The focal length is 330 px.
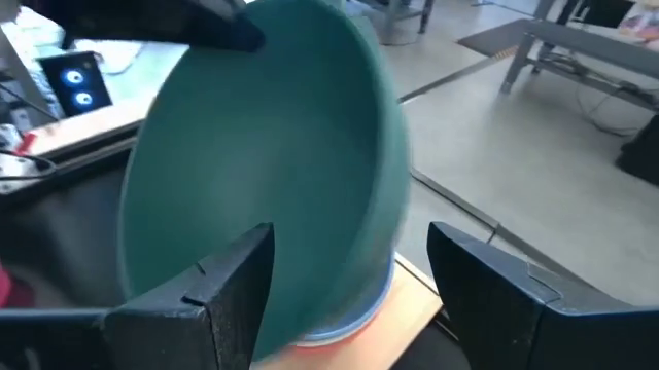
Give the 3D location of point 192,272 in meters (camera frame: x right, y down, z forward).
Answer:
(-0.028, 0.019, 0.069)

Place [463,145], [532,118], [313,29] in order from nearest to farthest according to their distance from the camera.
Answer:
[313,29] < [463,145] < [532,118]

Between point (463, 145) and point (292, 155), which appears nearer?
point (292, 155)

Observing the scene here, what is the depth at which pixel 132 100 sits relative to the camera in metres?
0.722

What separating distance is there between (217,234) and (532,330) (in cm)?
16.2

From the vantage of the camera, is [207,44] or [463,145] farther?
[463,145]

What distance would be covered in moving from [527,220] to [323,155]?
201.7 centimetres

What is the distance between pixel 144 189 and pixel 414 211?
1722 mm

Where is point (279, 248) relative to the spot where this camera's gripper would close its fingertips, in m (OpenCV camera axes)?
(-0.034, 0.013, 0.056)

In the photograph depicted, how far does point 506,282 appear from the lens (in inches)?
2.72

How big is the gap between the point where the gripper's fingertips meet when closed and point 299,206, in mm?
65

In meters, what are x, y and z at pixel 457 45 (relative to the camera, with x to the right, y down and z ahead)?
(1.443, -1.529, 3.674)

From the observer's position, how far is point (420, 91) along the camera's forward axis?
284.1 centimetres

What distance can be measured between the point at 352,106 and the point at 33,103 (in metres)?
1.631

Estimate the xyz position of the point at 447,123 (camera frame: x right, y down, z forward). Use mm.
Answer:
(900, -450, 2498)

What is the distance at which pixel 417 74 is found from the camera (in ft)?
10.170

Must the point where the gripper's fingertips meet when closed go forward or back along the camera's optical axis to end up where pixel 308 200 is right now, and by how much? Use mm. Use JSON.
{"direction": "forward", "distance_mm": 56}

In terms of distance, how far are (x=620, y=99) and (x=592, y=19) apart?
636mm

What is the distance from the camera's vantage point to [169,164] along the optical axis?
196 mm

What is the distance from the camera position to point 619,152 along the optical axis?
7.792 ft

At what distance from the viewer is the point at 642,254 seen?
172.8 cm

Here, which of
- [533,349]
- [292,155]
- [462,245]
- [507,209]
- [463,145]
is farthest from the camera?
[463,145]

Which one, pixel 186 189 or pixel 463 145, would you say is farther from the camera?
pixel 463 145

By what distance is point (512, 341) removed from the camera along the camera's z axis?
0.222 feet

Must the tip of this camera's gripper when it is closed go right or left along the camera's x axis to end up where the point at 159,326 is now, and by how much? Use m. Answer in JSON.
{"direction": "left", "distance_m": 0.032}

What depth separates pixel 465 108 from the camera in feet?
8.804

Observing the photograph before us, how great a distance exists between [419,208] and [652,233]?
4.283 ft
